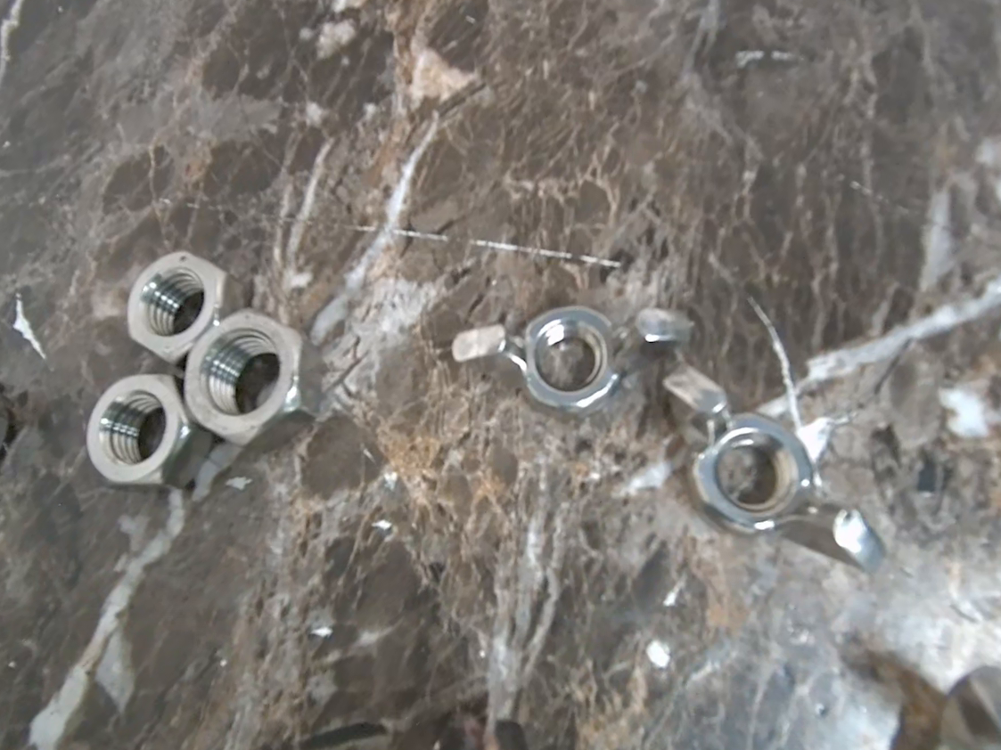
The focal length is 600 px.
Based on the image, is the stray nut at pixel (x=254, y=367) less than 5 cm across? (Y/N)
Y.
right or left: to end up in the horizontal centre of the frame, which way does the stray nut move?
Right.
